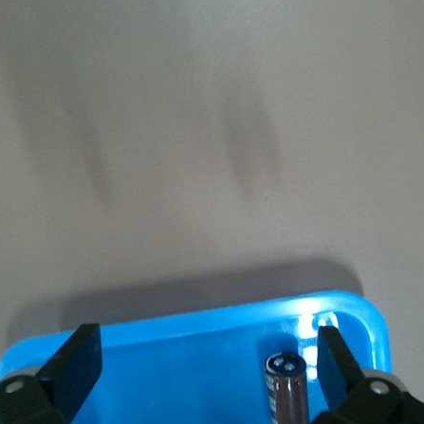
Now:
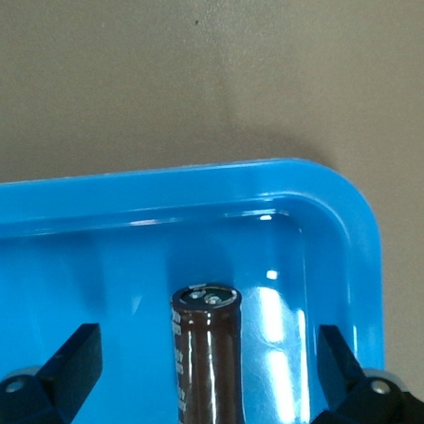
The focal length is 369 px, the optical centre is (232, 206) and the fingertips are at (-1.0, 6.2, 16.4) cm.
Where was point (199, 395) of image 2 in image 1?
[286, 423]
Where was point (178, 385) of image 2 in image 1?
[273, 417]
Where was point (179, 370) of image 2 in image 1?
[273, 409]
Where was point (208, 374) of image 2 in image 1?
[290, 411]
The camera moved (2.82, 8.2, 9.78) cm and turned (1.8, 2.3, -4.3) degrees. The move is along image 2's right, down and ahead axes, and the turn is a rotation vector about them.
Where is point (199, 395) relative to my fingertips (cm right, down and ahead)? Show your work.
Match in image 1: (286, 423)
Lens distortion: small
With the camera's turn undone = (286, 423) rotated by (-1.8, -2.3, 4.3) degrees = (255, 441)
Disparity in x = 255 - 199 = 56 px
Pixels from centre = 255 - 232 = 23 px
Depth = (focal length * move right - pixels from centre * move ahead) / disparity = (369 * 2.82 - 23 * 9.78) / 56 = (1040.58 - 224.94) / 56 = 815.64 / 56 = 14.6 cm
Right of the camera = (x - centre x) * depth / focal length = (199 - 232) * 14.6 / 369 = -1.3 cm
Down from the camera = (y - centre y) * depth / focal length = (395 - 206) * 14.6 / 369 = 7.5 cm
Offset = (right, down, depth) - fingertips = (-1.3, 7.5, 14.6) - (-1.0, 6.2, 16.4) = (-0.3, 1.3, -1.8) cm
Would the fingertips close on that exact spot? maybe
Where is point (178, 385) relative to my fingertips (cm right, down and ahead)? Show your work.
Match in image 1: (273, 417)
Lens distortion: small
With the camera's turn undone = (273, 417) rotated by (-1.8, -2.3, 4.3) degrees = (242, 434)
Disparity in x = 242 - 178 = 64 px
Pixels from centre = 242 - 232 = 10 px
Depth = (focal length * move right - pixels from centre * move ahead) / disparity = (369 * 2.82 - 10 * 9.78) / 64 = (1040.58 - 97.8) / 64 = 942.78 / 64 = 14.7 cm
Right of the camera = (x - centre x) * depth / focal length = (178 - 232) * 14.7 / 369 = -2.2 cm
Down from the camera = (y - centre y) * depth / focal length = (385 - 206) * 14.7 / 369 = 7.1 cm
Offset = (right, down, depth) - fingertips = (-2.2, 7.1, 14.7) - (-1.0, 6.2, 16.4) = (-1.2, 0.9, -1.7) cm
Would the fingertips close on that exact spot? yes
